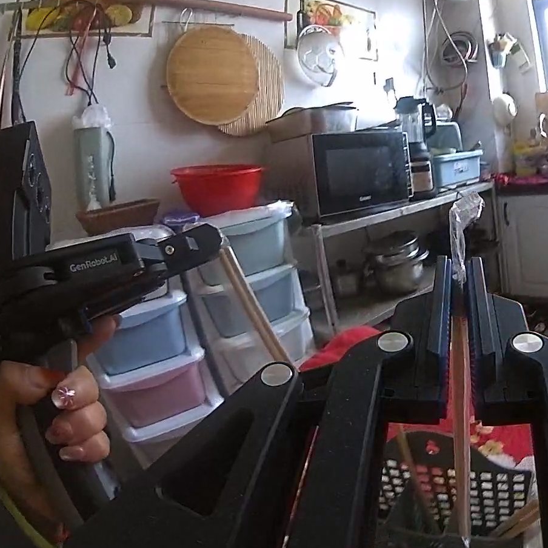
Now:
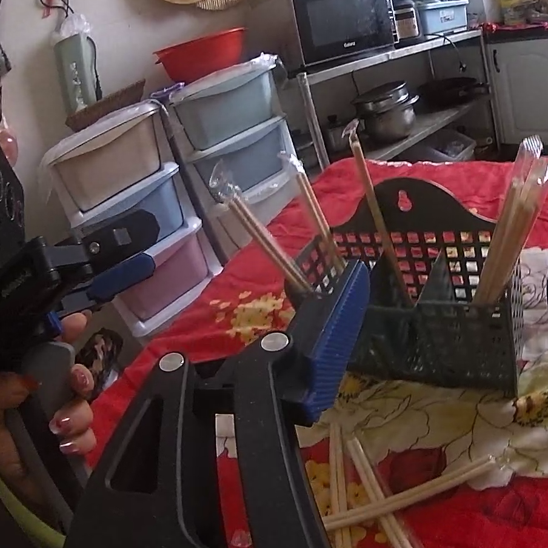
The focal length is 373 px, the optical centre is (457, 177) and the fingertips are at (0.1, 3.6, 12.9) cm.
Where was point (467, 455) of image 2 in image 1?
out of view
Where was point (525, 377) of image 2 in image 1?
out of view
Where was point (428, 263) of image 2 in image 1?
[450, 493]
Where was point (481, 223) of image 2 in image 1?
[501, 469]
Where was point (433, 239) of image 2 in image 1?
[455, 474]
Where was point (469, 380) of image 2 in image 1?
out of view
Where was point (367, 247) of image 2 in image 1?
[393, 473]
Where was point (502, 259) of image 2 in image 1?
[522, 513]
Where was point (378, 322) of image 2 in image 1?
[401, 540]
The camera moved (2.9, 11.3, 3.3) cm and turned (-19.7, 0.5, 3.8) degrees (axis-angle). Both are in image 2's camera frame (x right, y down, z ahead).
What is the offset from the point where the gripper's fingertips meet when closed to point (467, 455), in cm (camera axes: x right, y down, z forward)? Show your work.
In image 1: out of view, so can't triangulate
Depth by eye: about 21.0 cm
Right of the camera: about 0.7 cm
Down from the camera: about 19.6 cm
From the fingertips = (right, down, depth) - fingertips = (0.7, 19.6, 21.0) - (0.1, 3.6, 12.9) = (0.6, 16.0, 8.1) cm
Would the fingertips close on that exact spot? no
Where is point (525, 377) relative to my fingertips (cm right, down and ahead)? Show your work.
In image 1: out of view, so can't triangulate
Depth by eye: about 26.9 cm
Right of the camera: about 5.5 cm
Down from the camera: about 16.2 cm
From the fingertips = (right, down, depth) - fingertips = (5.5, 16.2, 26.9) - (0.1, 3.6, 12.9) = (5.4, 12.6, 14.0) cm
Would the fingertips close on that exact spot? no
